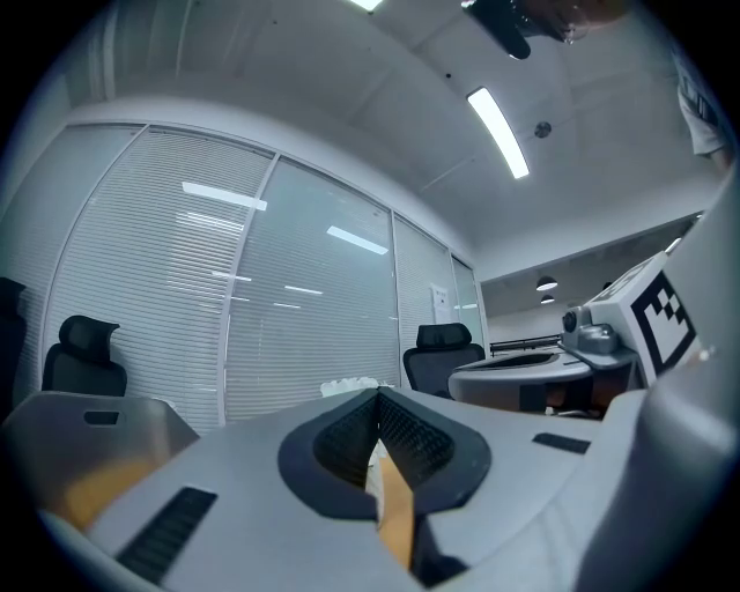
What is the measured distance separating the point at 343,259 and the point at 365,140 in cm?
169.5

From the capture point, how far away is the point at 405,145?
6.125ft

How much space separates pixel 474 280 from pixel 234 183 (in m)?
3.175

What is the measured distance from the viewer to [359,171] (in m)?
1.411

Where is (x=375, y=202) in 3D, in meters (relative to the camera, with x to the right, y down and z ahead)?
(0.023, -0.857, 1.447)

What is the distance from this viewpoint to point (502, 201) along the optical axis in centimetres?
253.1

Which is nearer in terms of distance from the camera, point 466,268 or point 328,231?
point 328,231

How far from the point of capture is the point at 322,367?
0.873 meters

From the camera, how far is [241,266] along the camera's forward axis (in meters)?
0.723

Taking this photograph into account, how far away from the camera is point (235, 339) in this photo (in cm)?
65.0

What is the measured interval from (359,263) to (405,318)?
1.825 ft

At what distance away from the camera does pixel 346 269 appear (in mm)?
1107

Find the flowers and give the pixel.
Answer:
(348, 386)

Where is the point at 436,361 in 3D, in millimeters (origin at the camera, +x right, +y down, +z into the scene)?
(373, 368, 955)

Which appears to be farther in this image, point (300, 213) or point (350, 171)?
point (350, 171)

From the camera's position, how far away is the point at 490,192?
7.836 feet

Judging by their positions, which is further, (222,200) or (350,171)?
(350,171)

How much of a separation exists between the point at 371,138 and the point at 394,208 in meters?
1.159
